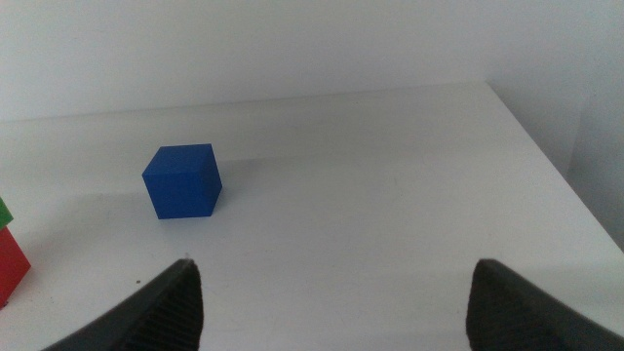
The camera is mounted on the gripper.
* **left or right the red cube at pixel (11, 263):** left
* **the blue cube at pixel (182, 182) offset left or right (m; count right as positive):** -0.123
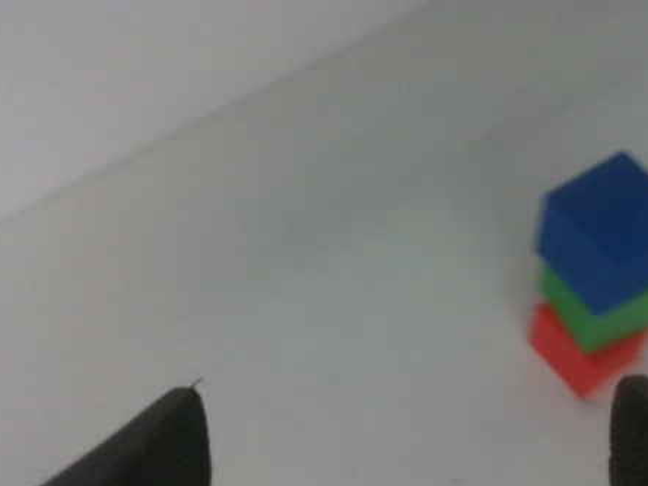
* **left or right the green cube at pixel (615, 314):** right
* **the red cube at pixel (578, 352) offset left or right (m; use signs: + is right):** 0.109
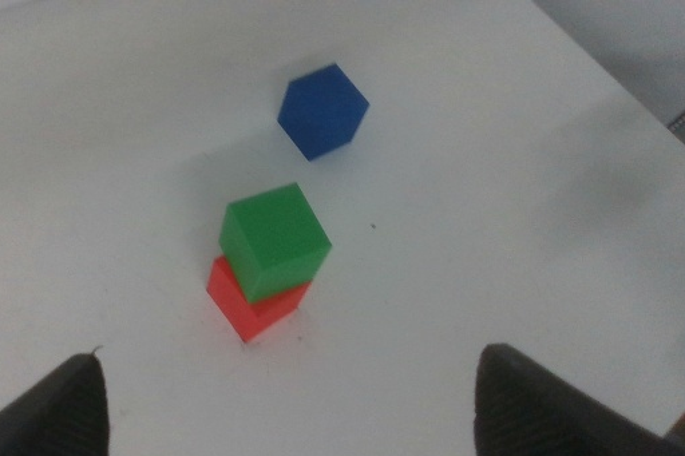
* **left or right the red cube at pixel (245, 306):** left
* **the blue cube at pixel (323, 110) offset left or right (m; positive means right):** 0.042
